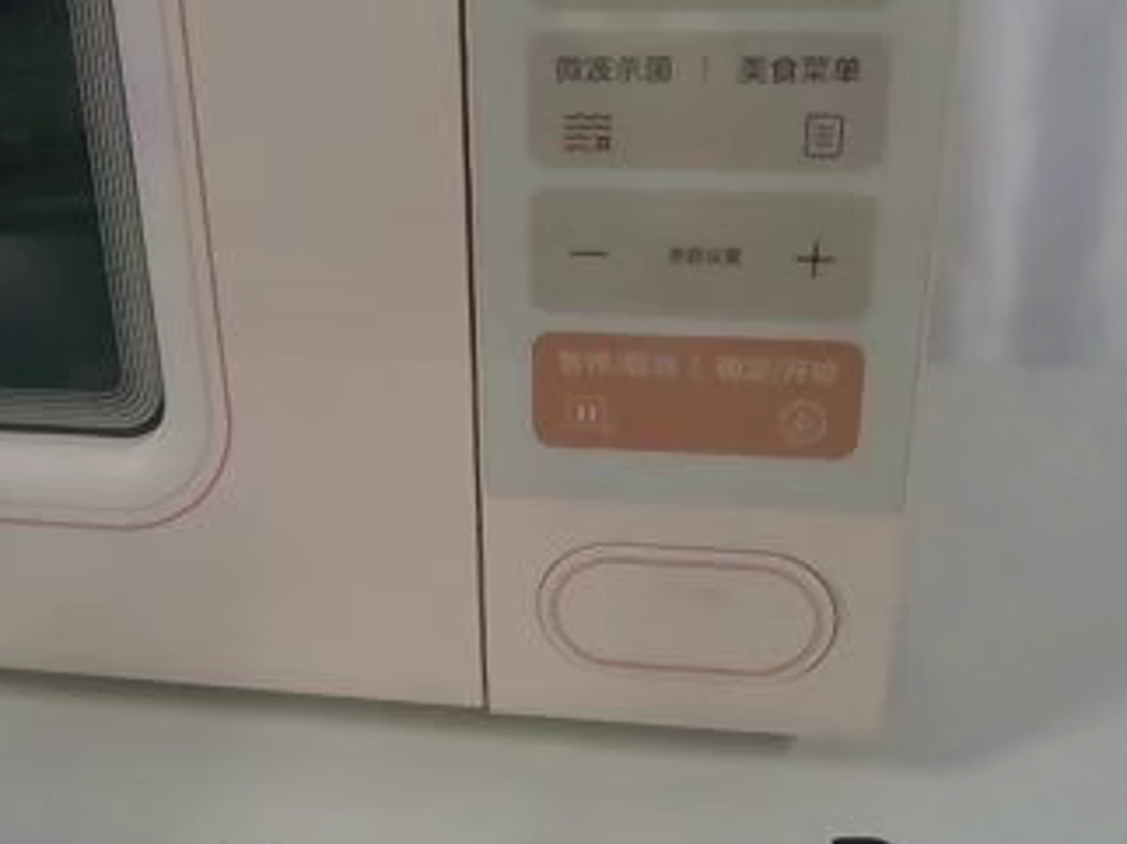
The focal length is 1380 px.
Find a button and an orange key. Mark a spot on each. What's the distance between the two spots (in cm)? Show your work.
Button: at (687, 618), depth ≈ 26.9 cm
Orange key: at (694, 397), depth ≈ 24.9 cm
Difference across the image ≈ 4.3 cm
Depth difference = 26.9 - 24.9 = 2.0 cm
Distance = √(difference across the image² + depth difference²) = √(4.3² + 2.0²) = 4.7 cm
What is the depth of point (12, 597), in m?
0.297
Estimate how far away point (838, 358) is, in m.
0.241
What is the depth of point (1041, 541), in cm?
37.2
